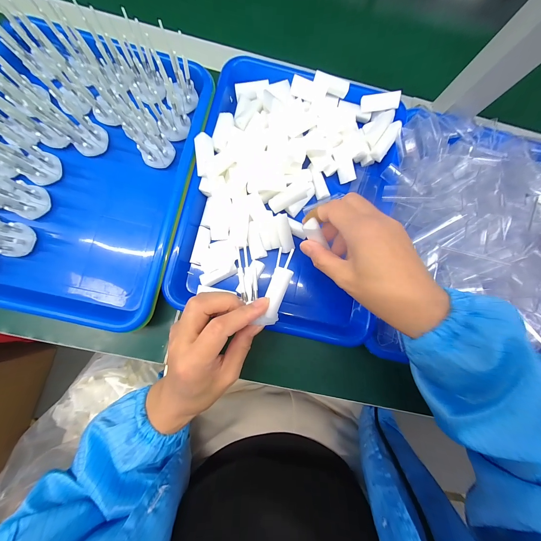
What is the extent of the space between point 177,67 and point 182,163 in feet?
0.353

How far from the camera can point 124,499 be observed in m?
0.207

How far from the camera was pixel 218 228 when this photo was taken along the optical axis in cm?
27.5

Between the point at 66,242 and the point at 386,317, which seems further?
the point at 66,242

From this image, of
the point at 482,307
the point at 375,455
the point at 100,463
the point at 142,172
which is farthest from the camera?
the point at 142,172

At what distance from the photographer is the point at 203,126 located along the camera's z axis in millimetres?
279

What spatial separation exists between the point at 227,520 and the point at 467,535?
20.7 centimetres

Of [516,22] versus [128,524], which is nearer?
[128,524]

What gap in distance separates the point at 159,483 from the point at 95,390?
55.3 cm

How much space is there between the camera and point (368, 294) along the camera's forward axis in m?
0.192

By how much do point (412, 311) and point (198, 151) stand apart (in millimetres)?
273

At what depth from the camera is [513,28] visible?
9.10 inches

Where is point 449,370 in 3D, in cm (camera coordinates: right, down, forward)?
(13.4, 7.5, 17.1)

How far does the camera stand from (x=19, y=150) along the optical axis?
0.827 ft

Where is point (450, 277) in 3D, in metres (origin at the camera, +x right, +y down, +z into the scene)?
(0.209, 0.008, 0.266)

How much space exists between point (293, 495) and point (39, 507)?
0.237 metres

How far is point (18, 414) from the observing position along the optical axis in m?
0.808

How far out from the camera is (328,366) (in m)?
0.313

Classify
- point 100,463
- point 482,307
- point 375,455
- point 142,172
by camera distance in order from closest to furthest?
point 482,307 → point 100,463 → point 375,455 → point 142,172

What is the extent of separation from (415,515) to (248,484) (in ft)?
0.549

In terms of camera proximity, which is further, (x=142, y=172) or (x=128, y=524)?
(x=142, y=172)

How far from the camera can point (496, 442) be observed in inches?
6.83

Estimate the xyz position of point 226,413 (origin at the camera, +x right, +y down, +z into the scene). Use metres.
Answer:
(-0.067, 0.215, 0.343)
